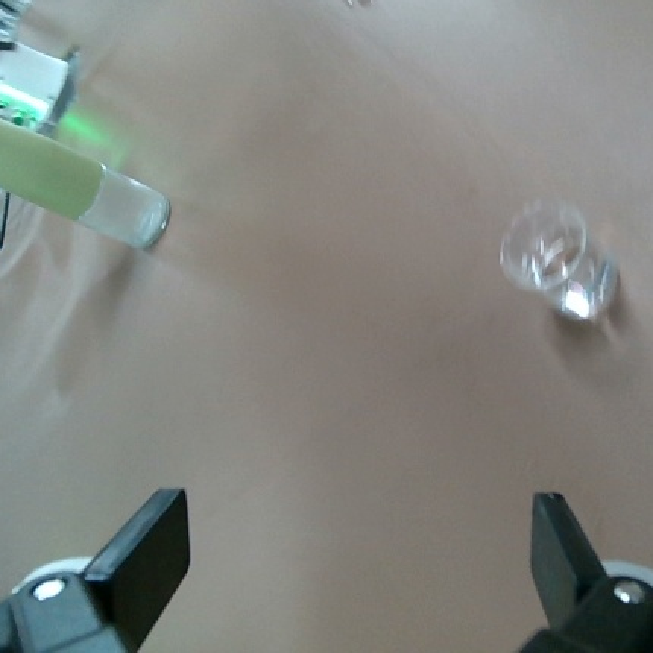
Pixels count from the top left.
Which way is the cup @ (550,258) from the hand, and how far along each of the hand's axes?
10.3 cm to the right, then 5.6 cm up, then 20.9 cm forward.
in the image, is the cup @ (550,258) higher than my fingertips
Yes.
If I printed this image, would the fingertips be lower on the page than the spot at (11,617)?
No.
